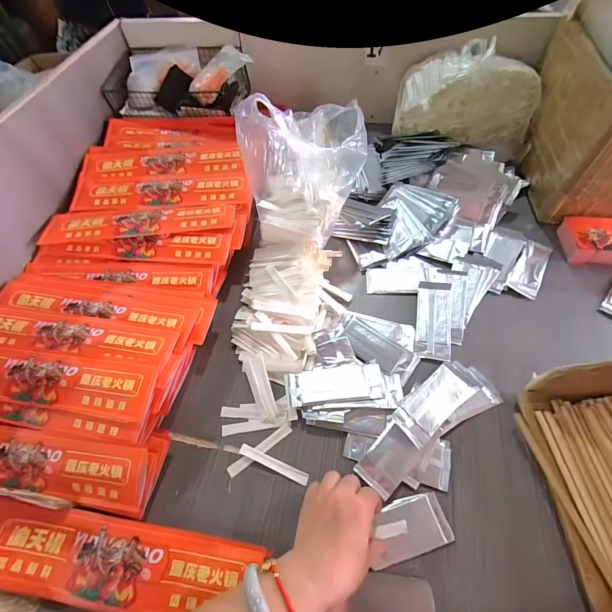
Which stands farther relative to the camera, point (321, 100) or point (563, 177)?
point (321, 100)

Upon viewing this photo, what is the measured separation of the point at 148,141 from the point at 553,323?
0.781m

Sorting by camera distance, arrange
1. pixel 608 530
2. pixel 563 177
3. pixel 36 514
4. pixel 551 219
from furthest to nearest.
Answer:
1. pixel 551 219
2. pixel 563 177
3. pixel 36 514
4. pixel 608 530

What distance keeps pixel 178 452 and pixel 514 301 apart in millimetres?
533

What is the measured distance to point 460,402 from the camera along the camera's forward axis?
43.1 cm

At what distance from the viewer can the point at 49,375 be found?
1.416ft

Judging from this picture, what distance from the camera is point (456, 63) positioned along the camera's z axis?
0.615 meters

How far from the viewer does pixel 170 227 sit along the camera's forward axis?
0.560 m

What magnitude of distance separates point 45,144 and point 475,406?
81.5cm

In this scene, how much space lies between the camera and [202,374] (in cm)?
48.6

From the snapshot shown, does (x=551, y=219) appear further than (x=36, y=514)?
Yes

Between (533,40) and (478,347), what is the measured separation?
1.981 feet

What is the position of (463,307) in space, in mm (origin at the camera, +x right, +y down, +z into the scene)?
(241, 3, 507)

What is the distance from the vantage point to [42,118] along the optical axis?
0.571 meters

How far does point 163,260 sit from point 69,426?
0.268 metres

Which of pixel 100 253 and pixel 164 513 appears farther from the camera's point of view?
pixel 100 253

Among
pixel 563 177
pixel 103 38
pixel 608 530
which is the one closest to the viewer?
pixel 608 530

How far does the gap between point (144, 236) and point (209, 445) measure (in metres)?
0.356

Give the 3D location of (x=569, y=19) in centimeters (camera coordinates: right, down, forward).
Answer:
(43.3, -47.1, 54.4)

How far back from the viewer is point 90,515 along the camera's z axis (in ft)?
1.261

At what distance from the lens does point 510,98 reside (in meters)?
0.617

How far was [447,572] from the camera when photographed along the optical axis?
1.143 feet

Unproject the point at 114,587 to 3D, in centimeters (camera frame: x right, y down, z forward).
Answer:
(-19.7, 29.1, 34.1)
